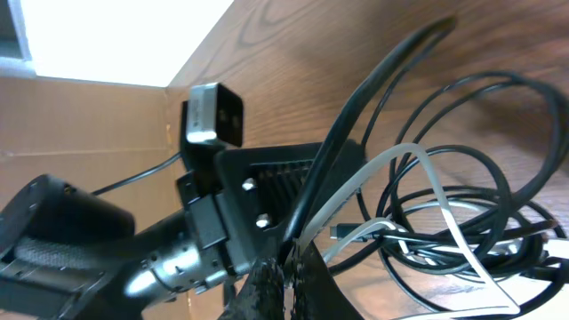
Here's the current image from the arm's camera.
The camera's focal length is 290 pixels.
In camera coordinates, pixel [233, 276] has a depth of 15.3 centimetres.
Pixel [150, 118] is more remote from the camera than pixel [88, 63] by 17.5 centimetres.
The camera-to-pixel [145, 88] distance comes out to 99.0 centimetres.
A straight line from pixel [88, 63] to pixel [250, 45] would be 55.5 centimetres long.
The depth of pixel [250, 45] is 55.9 centimetres.
